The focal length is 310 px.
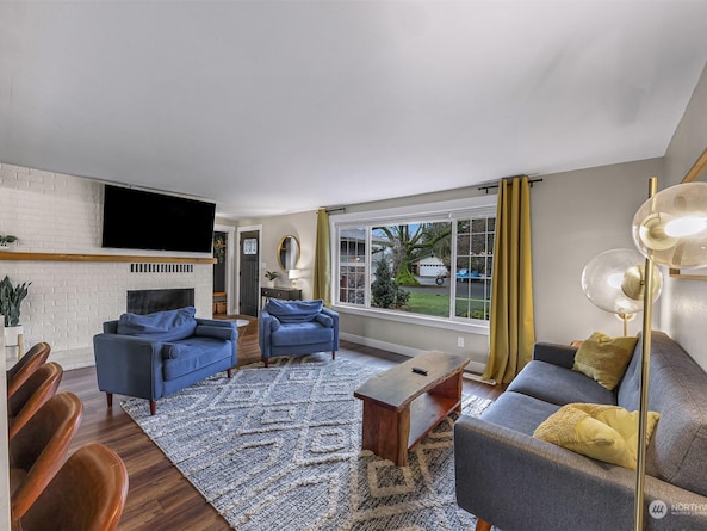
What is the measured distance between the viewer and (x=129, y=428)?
2.30 metres

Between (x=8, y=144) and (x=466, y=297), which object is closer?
(x=8, y=144)

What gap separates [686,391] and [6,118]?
13.3 ft

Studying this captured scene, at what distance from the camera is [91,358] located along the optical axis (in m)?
3.64

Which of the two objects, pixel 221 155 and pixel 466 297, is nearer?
pixel 221 155

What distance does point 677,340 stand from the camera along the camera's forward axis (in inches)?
77.9

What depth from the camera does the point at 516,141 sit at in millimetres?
2332

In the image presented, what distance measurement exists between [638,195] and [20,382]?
4293 millimetres

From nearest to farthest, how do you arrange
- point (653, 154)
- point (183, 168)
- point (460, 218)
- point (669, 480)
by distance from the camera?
point (669, 480) < point (653, 154) < point (183, 168) < point (460, 218)

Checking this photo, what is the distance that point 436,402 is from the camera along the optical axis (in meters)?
2.54

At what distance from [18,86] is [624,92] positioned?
3331 millimetres

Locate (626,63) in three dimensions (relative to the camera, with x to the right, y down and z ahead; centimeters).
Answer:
(129, -95, 143)

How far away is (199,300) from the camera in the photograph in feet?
15.9

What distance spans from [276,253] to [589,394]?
203 inches

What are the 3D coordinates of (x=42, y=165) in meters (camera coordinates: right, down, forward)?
(-3.21, -1.03, 3.22)

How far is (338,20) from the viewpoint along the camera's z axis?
1.21 m

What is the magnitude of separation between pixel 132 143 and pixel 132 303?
2.45 m

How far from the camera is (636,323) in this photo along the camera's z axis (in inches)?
109

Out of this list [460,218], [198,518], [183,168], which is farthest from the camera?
[460,218]

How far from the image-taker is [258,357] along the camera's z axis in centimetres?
392

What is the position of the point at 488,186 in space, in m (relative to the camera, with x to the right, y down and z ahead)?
(1.53, -0.89, 3.47)

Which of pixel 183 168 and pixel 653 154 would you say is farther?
pixel 183 168

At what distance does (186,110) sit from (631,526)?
2855 millimetres
